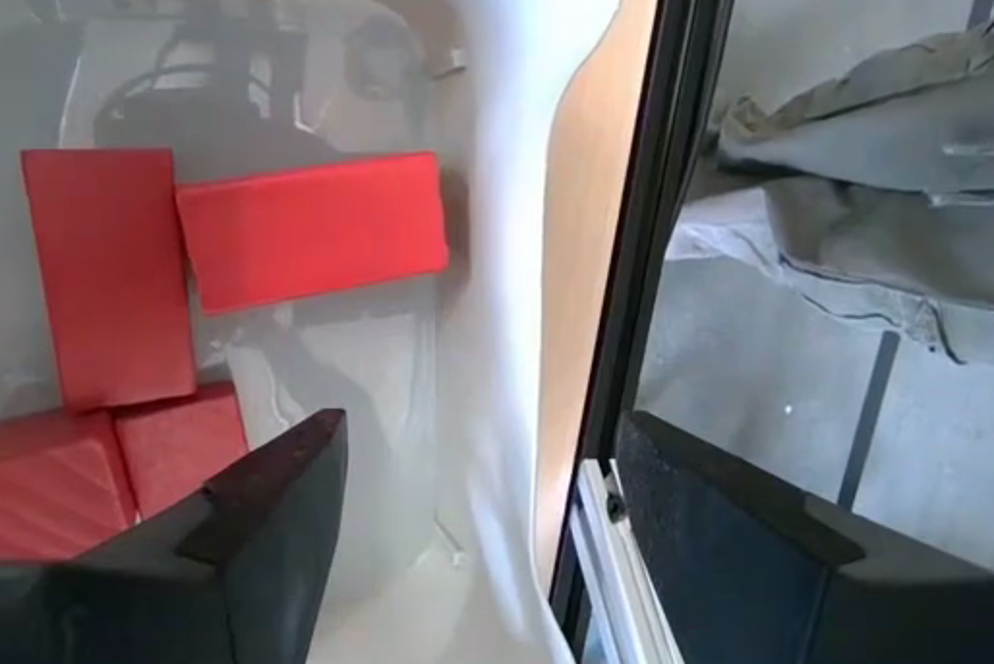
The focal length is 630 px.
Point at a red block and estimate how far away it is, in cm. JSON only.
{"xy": [298, 233], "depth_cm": 15.0}
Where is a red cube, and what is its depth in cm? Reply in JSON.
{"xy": [43, 494], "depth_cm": 14.3}
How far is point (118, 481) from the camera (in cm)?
15.0
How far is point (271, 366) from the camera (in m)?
0.18
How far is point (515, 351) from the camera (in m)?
0.17
